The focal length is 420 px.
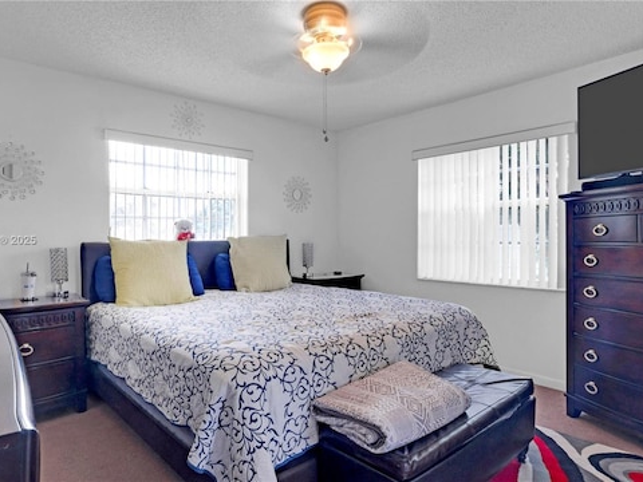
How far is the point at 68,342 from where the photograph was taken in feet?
8.95

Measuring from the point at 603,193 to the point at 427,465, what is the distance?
2030mm

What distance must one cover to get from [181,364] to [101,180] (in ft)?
7.17

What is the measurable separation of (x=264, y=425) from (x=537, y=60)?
3.14 metres

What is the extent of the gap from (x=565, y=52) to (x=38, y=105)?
12.6 feet

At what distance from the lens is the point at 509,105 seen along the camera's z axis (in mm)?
3717

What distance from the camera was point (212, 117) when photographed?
3978 millimetres

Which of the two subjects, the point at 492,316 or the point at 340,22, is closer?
the point at 340,22

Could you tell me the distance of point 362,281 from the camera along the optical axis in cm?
489

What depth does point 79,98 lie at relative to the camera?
318cm

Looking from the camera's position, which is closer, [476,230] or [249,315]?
[249,315]

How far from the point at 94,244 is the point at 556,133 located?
3744 millimetres

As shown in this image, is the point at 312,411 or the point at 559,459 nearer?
the point at 312,411

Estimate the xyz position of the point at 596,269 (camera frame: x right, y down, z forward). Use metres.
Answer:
(1.71, 0.18, 2.74)

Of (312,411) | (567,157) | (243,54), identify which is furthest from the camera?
(567,157)

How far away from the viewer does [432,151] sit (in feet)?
13.9

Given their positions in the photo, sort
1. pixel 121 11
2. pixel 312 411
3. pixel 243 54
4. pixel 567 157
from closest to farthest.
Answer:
pixel 312 411, pixel 121 11, pixel 243 54, pixel 567 157

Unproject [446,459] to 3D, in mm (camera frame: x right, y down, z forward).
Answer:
(479, 846, 1650)

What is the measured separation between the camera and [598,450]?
247 centimetres

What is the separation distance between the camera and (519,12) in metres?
2.46

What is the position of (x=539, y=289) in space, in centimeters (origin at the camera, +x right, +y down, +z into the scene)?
(178, 40, 358)

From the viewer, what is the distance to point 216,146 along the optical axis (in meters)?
4.00

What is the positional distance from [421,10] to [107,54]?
6.85ft
